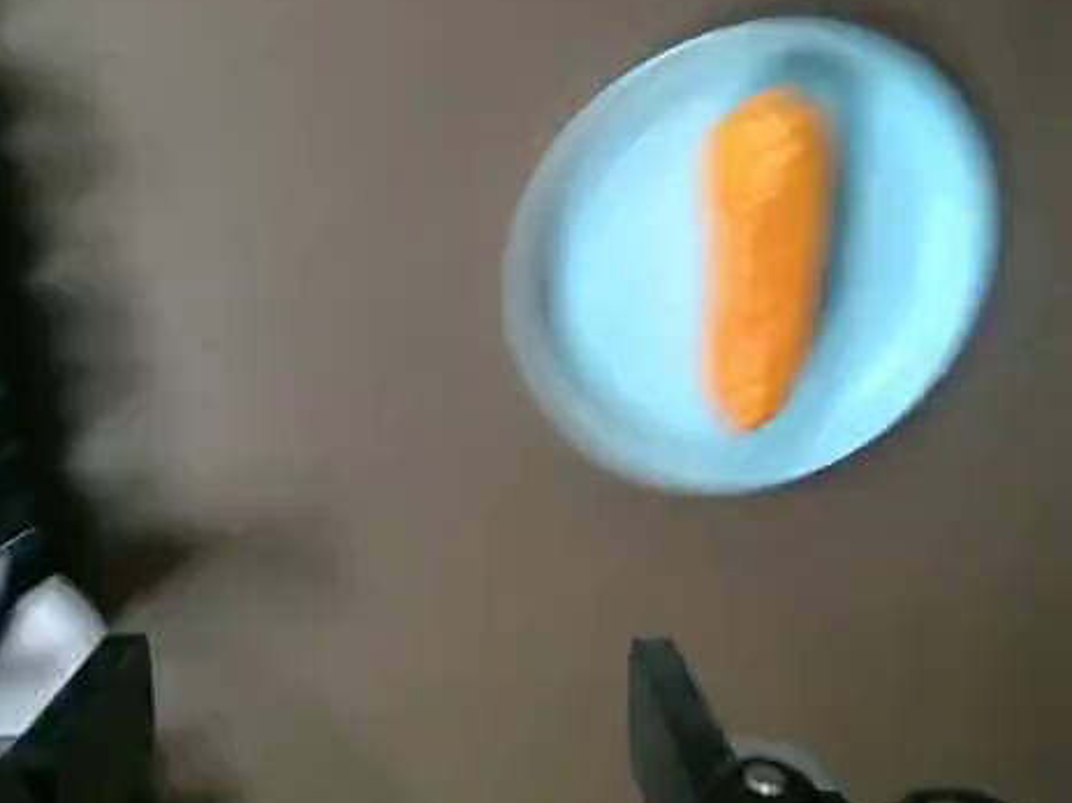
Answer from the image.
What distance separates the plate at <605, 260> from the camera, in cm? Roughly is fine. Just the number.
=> 36
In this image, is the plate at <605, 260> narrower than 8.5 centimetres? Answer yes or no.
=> No.
